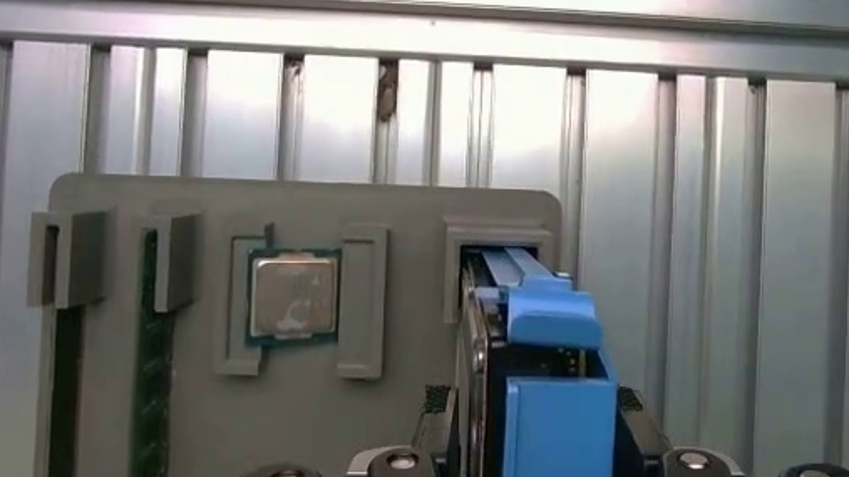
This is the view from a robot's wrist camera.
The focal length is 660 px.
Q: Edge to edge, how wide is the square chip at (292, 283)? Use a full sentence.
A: The real width of the square chip at (292, 283) is roughly 3.2 centimeters.
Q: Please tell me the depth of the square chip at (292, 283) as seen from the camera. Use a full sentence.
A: The estimated depth of the square chip at (292, 283) from the camera is 25.9 centimeters.
